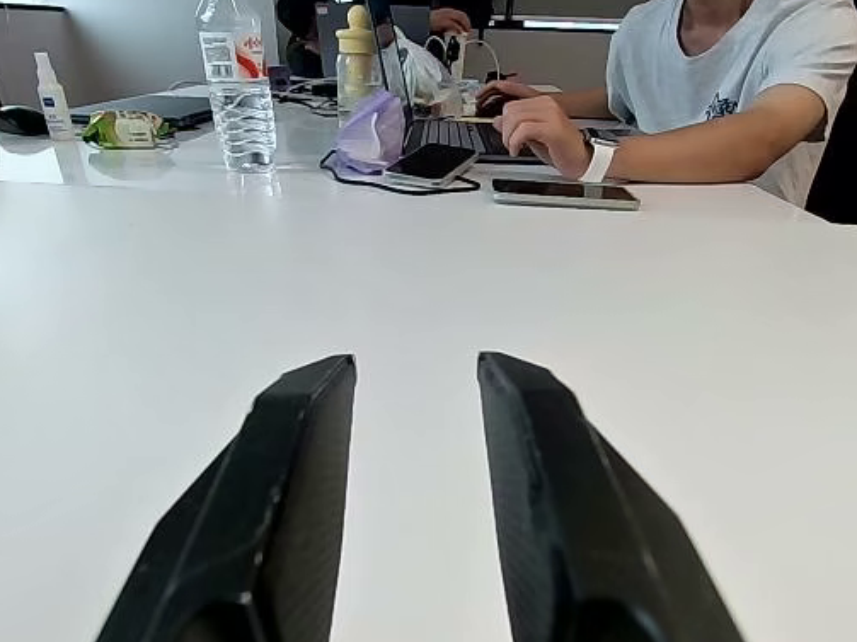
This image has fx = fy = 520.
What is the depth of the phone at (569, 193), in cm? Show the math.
Physical size ≈ 15.2 cm
Edges: (492, 189), (633, 197)
Apparent size = √((633 − 492)² + (197 − 189)²) = 141 px
Distance from the camera = focal length × physical size ÷ apparent size = 520 × 15.2 ÷ 141 = 56.1 cm
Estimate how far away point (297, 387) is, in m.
0.08
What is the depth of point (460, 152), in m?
0.71
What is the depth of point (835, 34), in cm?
67.4
